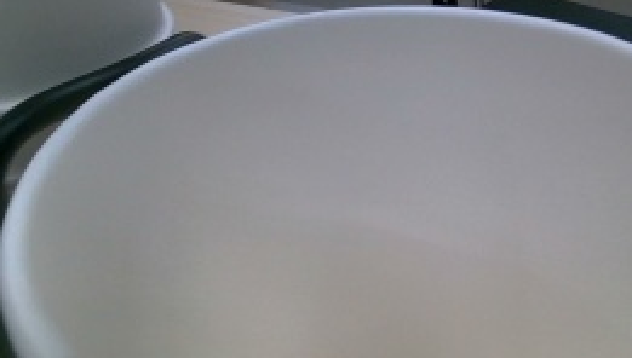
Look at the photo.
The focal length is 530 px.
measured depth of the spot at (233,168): 84 mm.
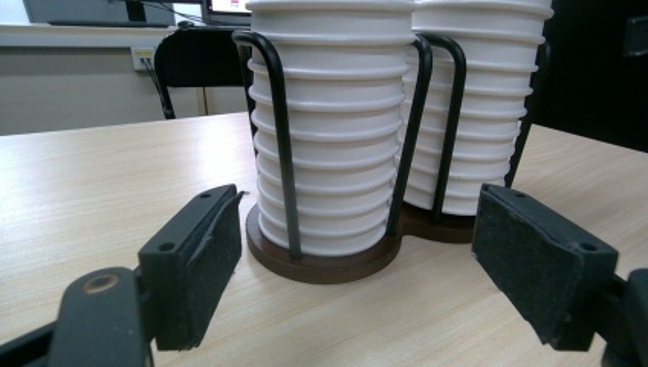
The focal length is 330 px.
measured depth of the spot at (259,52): 156 mm.
